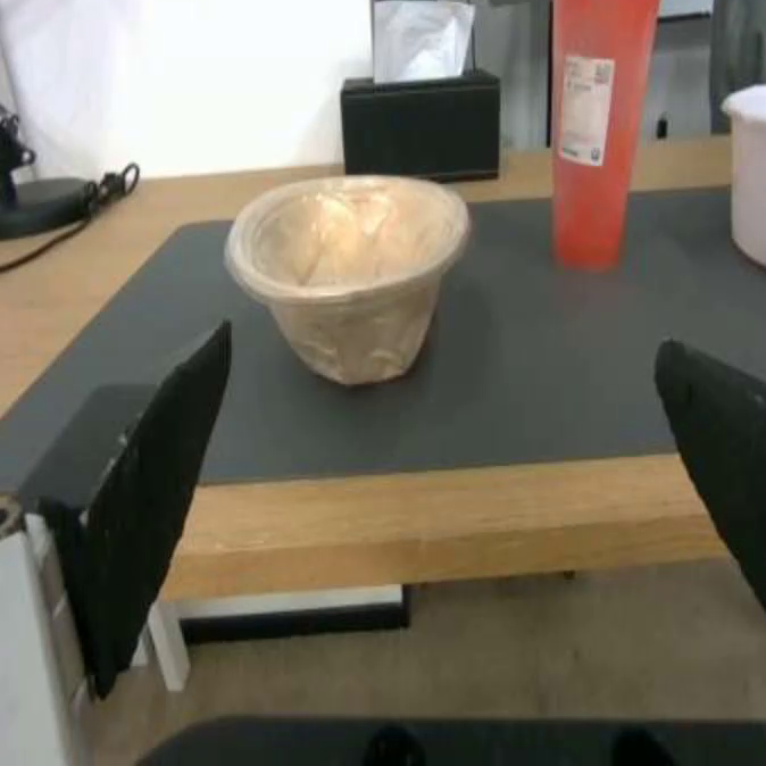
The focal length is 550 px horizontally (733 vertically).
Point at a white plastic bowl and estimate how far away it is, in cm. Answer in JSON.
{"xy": [344, 256], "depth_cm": 41.6}
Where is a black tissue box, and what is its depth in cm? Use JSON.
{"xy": [432, 131], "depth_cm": 68.3}
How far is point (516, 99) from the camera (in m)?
2.942
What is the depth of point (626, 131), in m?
0.416
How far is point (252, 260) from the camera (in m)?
0.326
